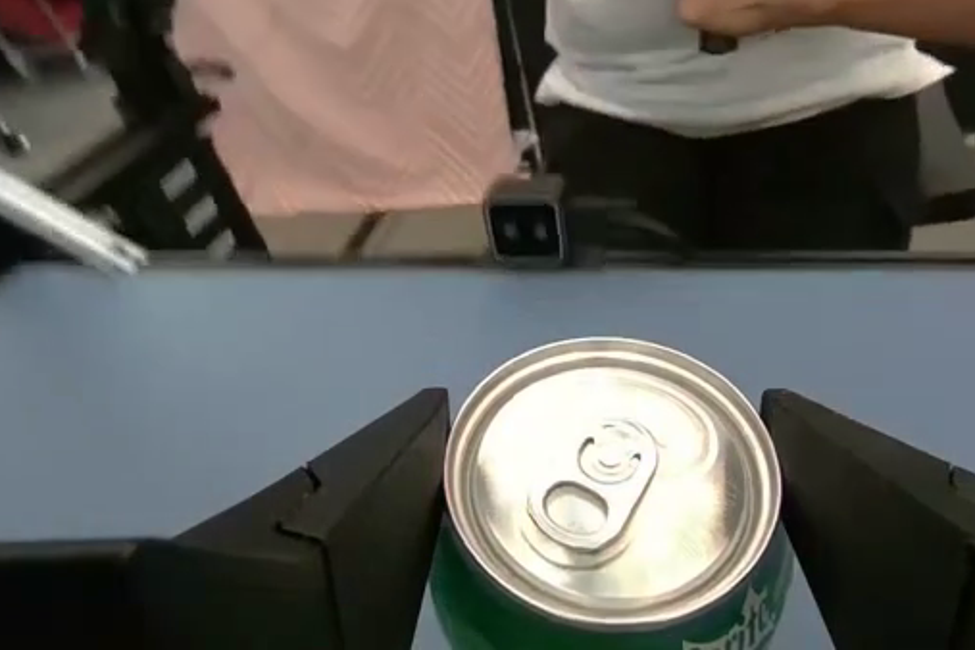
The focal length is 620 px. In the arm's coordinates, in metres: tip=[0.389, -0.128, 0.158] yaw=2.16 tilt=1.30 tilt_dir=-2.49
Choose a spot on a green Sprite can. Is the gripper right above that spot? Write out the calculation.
Green Sprite can: at (614, 550)
Where the gripper would land: (607, 417)
Gap right in the picture ≈ 0.000 m
Gap up in the picture ≈ -0.027 m
Picture right, in the arm's axes = (cos(yaw), sin(yaw)) = (cos(2.16), sin(2.16)) = (-0.556, 0.831)
Picture up, in the arm's axes = (-sin(yaw), cos(yaw)) = (-0.831, -0.556)
Move = gap right · picture right + gap up · picture up = 0.000 · (-0.556, 0.831) + (-0.027) · (-0.831, -0.556) = (0.022, 0.015) m
New position = tip + move = (0.389, -0.128) + (0.022, 0.015) = (0.411, -0.113) m
Length of the move = √(0.022² + 0.015²) = 0.027 m
Lined up (within 0.02 m)? 0.027 ≥ 0.02, so no
